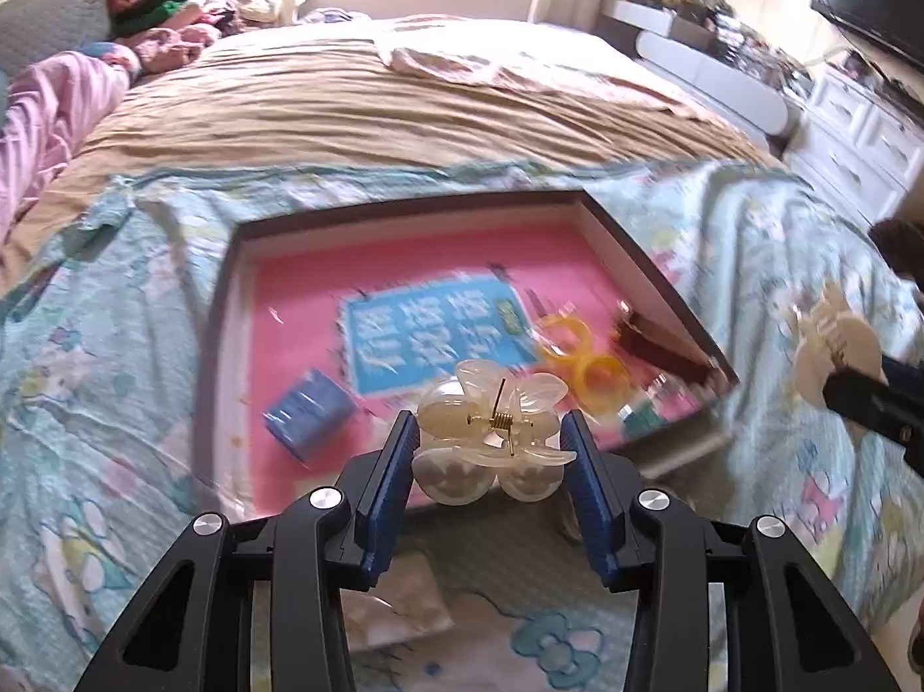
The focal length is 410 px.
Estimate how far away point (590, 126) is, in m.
0.573
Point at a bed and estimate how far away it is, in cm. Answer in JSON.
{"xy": [421, 116], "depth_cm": 51.6}
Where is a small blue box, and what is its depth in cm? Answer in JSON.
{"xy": [309, 413], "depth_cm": 18.6}
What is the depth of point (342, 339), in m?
0.250
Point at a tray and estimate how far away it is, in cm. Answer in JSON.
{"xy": [640, 265], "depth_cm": 30.0}
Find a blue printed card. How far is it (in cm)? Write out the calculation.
Location: (434, 334)
Edge pixels: (342, 351), (525, 314)
Apparent size = sqrt((525 - 342)^2 + (351 - 314)^2) = 187 px
True size ≈ 12.5 cm
Distance from the camera = focal length * true size / apparent size = 410 * 12.5 / 187 = 27.4 cm
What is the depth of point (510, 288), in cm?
29.8
